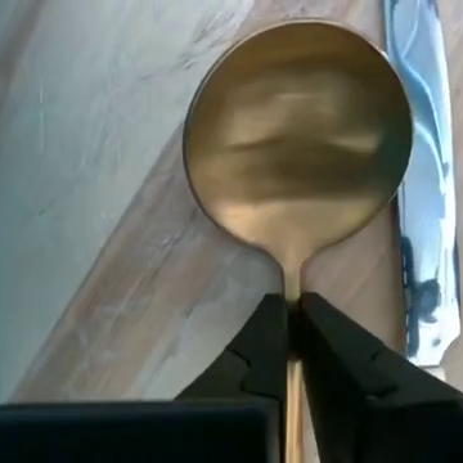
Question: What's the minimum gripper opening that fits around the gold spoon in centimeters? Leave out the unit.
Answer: 5.0

